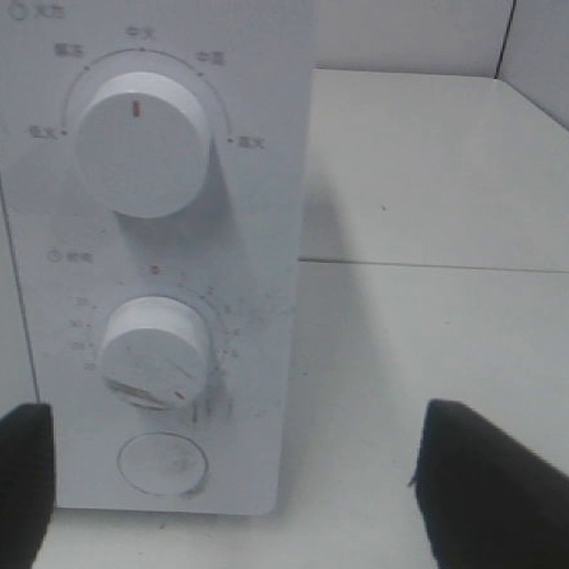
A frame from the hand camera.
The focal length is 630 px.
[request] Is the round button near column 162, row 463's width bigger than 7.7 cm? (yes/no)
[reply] no
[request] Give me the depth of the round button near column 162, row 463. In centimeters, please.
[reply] about 26.0 cm
